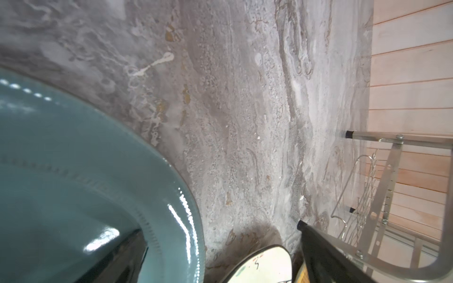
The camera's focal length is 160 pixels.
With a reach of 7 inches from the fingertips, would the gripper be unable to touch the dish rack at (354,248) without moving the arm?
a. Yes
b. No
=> a.
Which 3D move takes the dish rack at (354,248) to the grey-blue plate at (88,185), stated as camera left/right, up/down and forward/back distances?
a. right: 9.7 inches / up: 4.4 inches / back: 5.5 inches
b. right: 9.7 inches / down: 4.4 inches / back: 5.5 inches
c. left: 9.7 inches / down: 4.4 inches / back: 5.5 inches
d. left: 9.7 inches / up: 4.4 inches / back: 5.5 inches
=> d.
